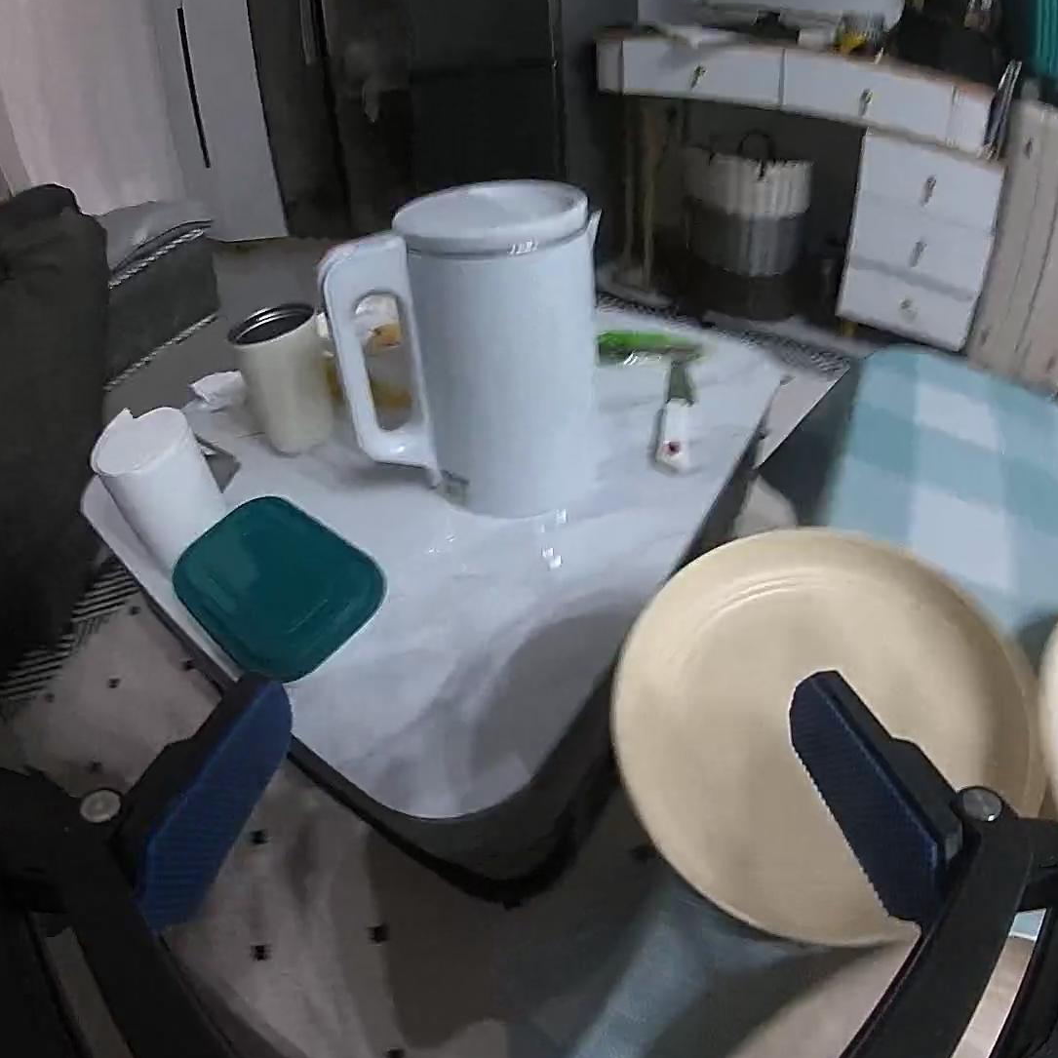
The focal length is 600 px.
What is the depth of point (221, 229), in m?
2.304
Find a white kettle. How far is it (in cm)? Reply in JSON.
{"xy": [489, 269], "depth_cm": 33.6}
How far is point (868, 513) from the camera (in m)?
0.324
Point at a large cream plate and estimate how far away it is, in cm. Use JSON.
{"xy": [776, 608], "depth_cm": 26.7}
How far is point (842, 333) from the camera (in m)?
1.397
